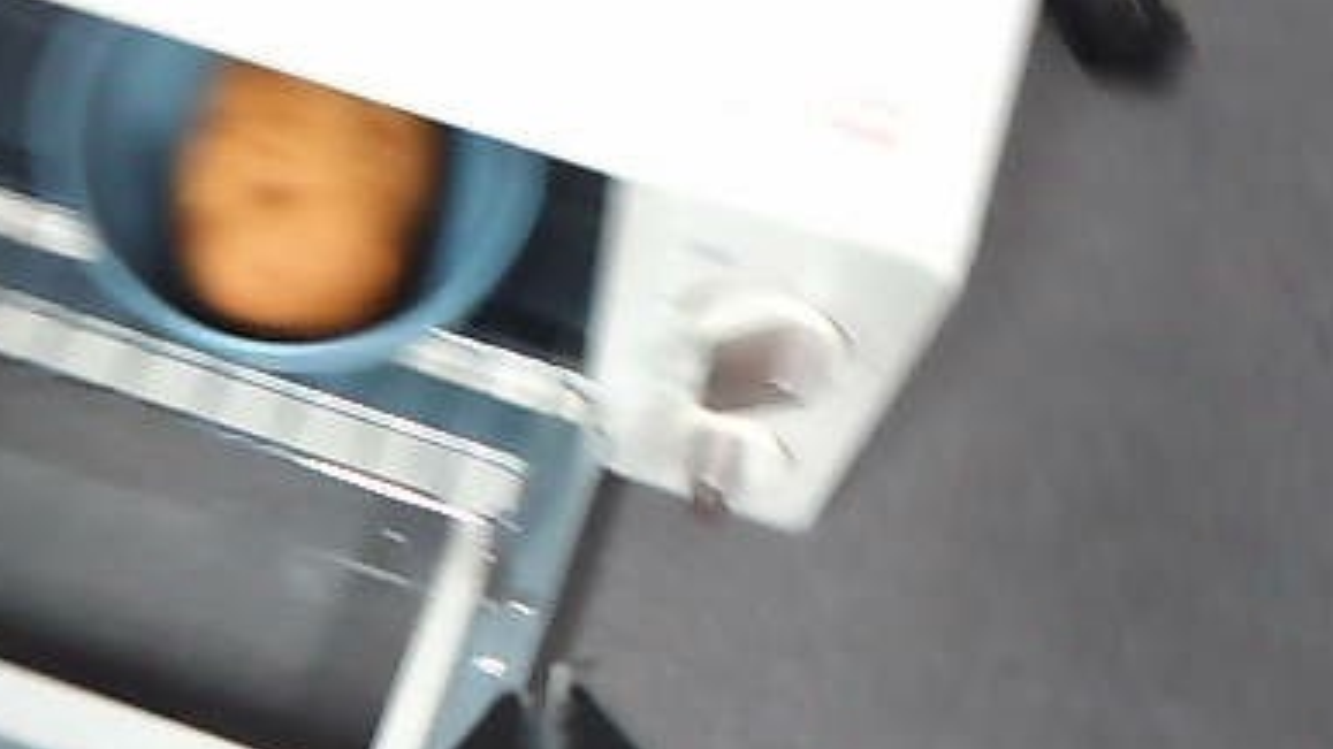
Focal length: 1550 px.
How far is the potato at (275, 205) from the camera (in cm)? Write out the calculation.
Actual span ≈ 6.6 cm
Opposite edges: (173, 172), (413, 249)
Apparent span = √((413 - 173)² + (249 - 172)²) = 252 px
Depth = focal length × actual span / apparent span = 1550 × 6.6 / 252 = 40.6 cm
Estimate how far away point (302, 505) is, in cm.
49.9
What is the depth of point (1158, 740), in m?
0.485
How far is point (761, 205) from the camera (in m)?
0.311
